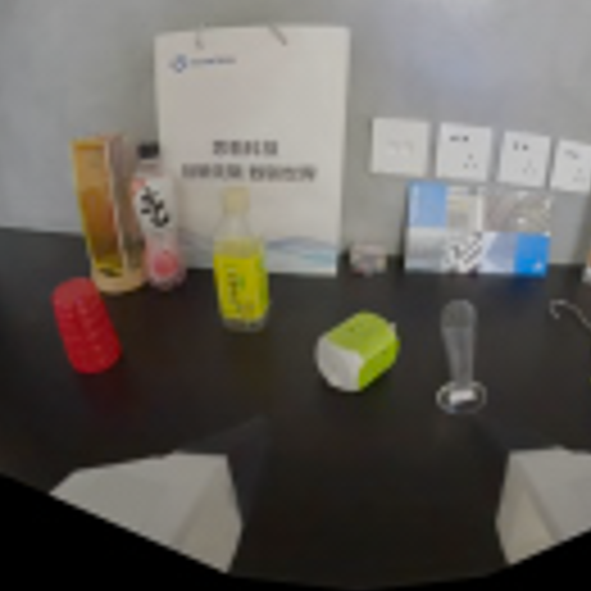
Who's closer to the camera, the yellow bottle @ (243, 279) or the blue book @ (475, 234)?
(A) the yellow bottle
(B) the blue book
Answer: A
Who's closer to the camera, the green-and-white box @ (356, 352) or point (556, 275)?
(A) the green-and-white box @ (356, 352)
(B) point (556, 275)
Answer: A
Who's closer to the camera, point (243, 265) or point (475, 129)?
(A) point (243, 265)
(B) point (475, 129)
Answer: A
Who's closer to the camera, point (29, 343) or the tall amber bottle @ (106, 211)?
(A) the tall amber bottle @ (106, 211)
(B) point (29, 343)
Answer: B
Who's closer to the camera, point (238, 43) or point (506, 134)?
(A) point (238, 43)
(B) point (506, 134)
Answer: A
